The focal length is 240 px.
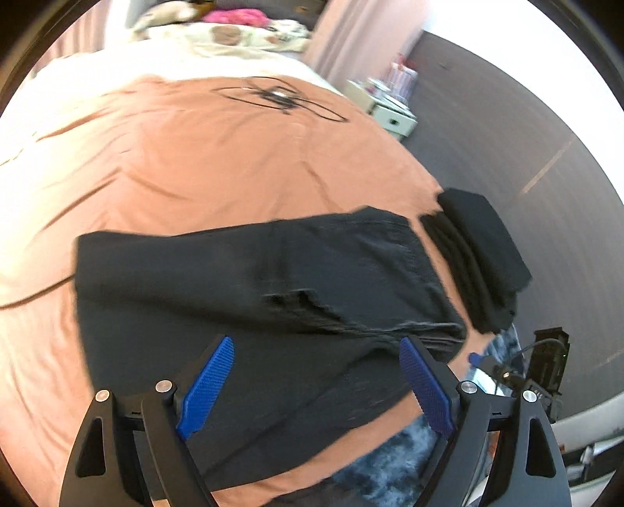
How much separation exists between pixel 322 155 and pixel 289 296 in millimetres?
375

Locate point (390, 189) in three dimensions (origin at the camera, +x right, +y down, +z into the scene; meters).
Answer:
(0.184, -0.184, 0.518)

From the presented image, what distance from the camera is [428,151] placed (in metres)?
1.317

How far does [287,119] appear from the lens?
1.656ft

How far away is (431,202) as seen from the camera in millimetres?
574

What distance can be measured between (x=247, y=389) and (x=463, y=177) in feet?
4.991

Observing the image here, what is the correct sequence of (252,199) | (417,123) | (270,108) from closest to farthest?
(252,199) → (270,108) → (417,123)

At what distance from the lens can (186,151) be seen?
0.352 meters

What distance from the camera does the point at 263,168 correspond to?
39.6 centimetres

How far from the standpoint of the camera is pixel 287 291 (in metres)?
0.232

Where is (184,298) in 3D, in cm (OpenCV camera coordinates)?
(-11.6, 2.8, 19.8)

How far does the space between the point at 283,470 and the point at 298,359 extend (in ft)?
0.386

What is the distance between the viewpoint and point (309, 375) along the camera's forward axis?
0.690ft

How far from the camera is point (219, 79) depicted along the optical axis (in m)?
0.528

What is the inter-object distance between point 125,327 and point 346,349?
0.210 m

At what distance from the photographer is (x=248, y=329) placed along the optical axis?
21.5 centimetres

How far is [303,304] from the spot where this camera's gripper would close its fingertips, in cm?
9.8

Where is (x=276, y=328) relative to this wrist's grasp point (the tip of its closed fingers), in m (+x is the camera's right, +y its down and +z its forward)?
(-0.032, 0.022, 0.091)

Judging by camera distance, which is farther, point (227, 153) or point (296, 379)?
point (227, 153)

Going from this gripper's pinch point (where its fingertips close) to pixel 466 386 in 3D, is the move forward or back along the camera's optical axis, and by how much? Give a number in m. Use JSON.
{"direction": "back", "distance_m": 0.067}

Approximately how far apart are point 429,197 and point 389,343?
0.502 meters

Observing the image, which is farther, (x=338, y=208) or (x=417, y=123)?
(x=417, y=123)

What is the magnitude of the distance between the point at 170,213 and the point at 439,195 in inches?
20.17

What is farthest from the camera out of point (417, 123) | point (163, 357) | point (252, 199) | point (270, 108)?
point (417, 123)

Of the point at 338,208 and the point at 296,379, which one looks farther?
the point at 338,208

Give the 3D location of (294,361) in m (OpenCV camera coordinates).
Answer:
(-0.015, 0.086, 0.210)

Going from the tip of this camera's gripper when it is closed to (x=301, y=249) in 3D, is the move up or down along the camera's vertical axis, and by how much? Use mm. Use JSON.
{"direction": "up", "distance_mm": 57}
